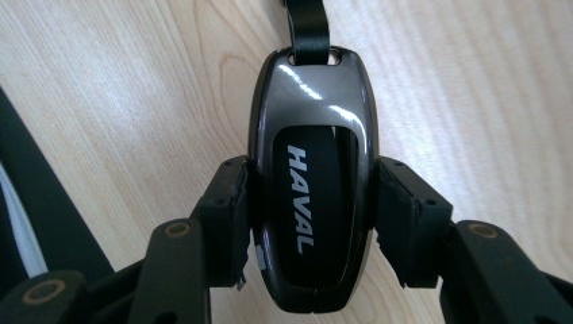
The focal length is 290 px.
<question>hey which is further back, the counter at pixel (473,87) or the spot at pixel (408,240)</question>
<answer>The counter at pixel (473,87)</answer>
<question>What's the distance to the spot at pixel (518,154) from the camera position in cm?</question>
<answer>12.7 centimeters</answer>
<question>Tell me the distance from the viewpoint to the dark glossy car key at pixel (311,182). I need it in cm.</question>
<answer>7.9 centimeters</answer>
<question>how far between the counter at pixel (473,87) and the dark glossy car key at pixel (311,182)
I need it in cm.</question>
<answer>9.3 centimeters</answer>
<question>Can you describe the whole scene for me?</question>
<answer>A black gripper with two jaws is holding a glossy dark key fob with a strap at its top. Behind it is a pale surface with a wood grain pattern, and a dark item with a light stripe sits at the left edge.</answer>
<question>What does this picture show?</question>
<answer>It shows a black two-jawed gripper holding a shiny HAVAL key fob over a light wood-grain surface.</answer>
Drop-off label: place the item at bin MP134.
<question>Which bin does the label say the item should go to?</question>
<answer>Bin MP134.</answer>
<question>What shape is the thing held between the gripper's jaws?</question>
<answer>It is a rounded, elongated shape, a bit like a stretched oval.</answer>
